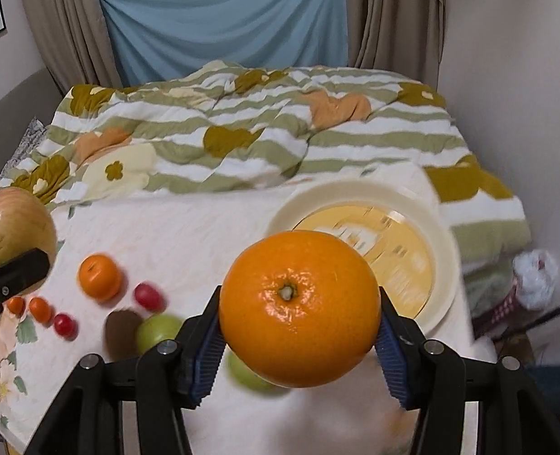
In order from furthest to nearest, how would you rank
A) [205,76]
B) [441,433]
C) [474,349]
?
[205,76], [474,349], [441,433]

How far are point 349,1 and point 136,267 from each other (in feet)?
4.367

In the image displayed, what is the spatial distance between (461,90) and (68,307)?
1321mm

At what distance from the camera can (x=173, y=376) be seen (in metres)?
0.067

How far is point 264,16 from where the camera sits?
111.2 cm

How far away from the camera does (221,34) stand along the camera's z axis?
1186mm

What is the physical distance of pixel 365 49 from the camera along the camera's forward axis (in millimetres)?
1074

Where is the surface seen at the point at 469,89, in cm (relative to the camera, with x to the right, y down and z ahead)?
(71.4, -52.8, 78.1)

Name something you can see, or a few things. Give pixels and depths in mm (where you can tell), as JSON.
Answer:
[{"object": "kiwi", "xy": [122, 332], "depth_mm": 216}, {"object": "striped floral quilt", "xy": [253, 131]}, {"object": "cream bowl", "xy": [443, 239], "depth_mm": 251}, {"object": "mandarin", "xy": [99, 277], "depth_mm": 260}, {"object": "green fruit", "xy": [157, 332], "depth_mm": 208}]

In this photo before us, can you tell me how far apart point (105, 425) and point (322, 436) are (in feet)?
0.645

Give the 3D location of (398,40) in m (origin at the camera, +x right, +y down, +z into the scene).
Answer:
(0.557, -0.901, 1.027)

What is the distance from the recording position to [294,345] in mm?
76

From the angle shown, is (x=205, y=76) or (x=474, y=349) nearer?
(x=474, y=349)

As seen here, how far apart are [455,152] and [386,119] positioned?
0.239 m

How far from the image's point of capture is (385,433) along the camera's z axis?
0.568ft

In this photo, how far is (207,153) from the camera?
72.9cm

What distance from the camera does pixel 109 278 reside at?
26.7 cm

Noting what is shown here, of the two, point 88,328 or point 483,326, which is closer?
point 88,328
